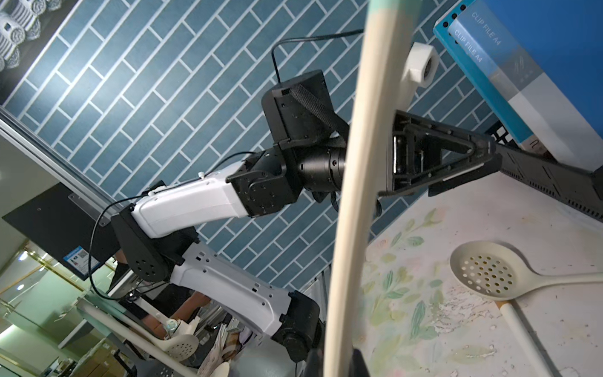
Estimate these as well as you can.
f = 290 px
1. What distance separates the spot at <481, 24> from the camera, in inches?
The spot at <481, 24> is at a depth of 14.5 inches.
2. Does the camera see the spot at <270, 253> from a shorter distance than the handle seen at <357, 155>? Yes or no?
no
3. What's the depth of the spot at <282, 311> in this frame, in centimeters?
From the lens, the spot at <282, 311> is about 48.0 centimeters away.
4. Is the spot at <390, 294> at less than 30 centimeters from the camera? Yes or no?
no
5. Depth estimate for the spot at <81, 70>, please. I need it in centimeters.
The camera is separated from the spot at <81, 70> by 69.4 centimeters.
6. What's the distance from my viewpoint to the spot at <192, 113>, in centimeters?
The estimated depth of the spot at <192, 113> from the camera is 72.5 centimeters.
